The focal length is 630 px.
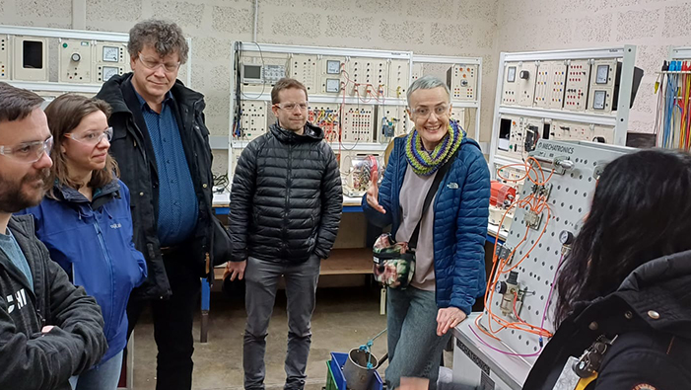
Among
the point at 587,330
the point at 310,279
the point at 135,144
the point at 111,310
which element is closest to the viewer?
the point at 587,330

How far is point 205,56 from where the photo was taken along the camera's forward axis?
16.8 feet

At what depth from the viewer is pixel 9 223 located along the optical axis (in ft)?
4.87

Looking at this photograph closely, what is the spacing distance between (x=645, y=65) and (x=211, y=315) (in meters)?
3.54

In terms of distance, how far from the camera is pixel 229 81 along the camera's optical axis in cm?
515

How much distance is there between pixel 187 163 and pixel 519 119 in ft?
7.84

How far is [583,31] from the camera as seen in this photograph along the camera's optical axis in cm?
477

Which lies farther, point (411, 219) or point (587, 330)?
point (411, 219)

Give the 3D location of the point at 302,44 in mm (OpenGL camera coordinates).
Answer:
(-367, 1273, -5319)

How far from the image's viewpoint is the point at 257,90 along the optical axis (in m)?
4.77

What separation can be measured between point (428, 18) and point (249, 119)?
199cm

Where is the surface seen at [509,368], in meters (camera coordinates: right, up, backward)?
(0.45, -0.48, -1.75)

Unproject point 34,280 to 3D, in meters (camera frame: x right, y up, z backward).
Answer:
(-0.72, -0.20, -1.49)

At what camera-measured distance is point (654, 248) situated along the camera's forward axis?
0.94 meters

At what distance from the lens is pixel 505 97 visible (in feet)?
13.9

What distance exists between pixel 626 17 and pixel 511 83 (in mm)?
1026

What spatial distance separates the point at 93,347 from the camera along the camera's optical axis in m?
1.46

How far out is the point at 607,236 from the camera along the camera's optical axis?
0.98 metres

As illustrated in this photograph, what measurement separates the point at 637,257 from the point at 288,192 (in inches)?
84.8

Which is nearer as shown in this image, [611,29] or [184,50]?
[184,50]

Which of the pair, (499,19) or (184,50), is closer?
(184,50)

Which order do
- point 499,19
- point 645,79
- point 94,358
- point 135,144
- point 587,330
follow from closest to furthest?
point 587,330, point 94,358, point 135,144, point 645,79, point 499,19

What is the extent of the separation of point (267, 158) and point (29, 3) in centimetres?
296
